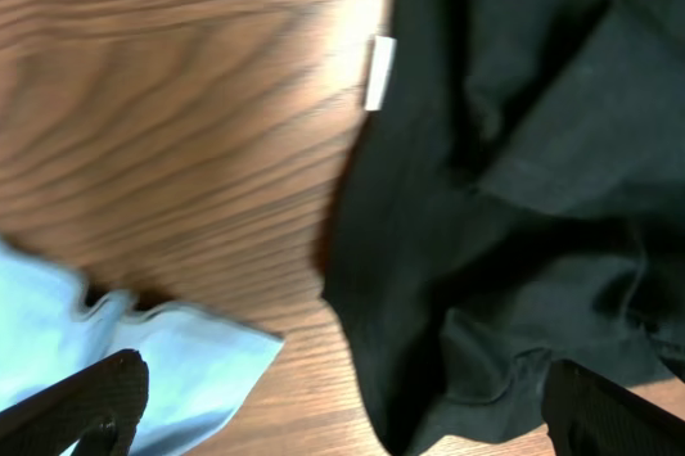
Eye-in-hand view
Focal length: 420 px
Q1. After going 0.04 meters forward, am I still short of the black garment @ x=544, y=235?
a: Yes b: No
A1. a

Q2. After going 0.045 meters forward, am I still short of the small white sewn-in label @ x=384, y=43?
a: No b: Yes
A2. b

Q3. Would you say the end effector should go up or down, in its camera view, to point directly at the small white sewn-in label @ x=384, y=43?
a: up b: down
A3. a

Q4. Is the black garment @ x=544, y=235 on the left or right of the gripper as seen in the photo?
a: left b: right
A4. b

Q5. Which way, and how far, should the hand shift sideways to be centered on the small white sewn-in label @ x=384, y=43? Report lengths in meters.
A5. 0.014 meters to the right

